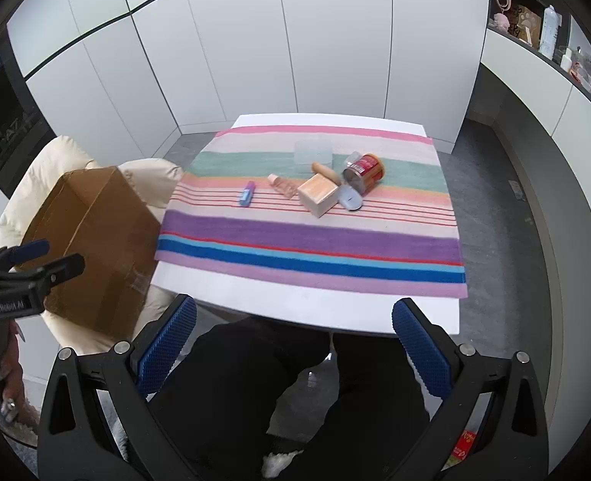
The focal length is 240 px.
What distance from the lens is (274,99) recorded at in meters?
1.11

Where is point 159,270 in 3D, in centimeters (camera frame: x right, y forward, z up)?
(-25.9, 39.5, -6.0)

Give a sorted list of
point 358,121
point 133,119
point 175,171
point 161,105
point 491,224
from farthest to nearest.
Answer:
1. point 161,105
2. point 133,119
3. point 491,224
4. point 358,121
5. point 175,171

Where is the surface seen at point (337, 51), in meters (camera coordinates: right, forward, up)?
(0.194, 0.792, 0.843)

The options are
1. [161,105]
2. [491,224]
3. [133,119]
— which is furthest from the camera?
[161,105]

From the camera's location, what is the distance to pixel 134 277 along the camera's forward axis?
1.255 ft

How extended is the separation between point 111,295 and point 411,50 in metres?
1.30

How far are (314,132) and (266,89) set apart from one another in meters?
0.76

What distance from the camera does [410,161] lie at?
1.527 feet

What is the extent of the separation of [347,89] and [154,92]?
1.17 meters

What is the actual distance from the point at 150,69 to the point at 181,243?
4.482ft

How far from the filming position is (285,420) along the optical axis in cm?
60.8

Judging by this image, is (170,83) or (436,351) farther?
(170,83)

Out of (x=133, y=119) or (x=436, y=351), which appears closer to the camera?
(x=436, y=351)

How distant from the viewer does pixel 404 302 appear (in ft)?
0.33

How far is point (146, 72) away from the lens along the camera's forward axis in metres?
0.94

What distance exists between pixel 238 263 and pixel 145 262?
0.21 meters

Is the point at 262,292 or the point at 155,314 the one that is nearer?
the point at 262,292

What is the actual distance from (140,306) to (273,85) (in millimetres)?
1154

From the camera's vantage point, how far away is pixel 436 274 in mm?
335

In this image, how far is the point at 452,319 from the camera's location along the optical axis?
11.66 inches

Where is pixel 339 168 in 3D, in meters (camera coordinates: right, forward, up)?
(0.092, 0.472, 0.150)

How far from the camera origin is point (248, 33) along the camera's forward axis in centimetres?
77.2
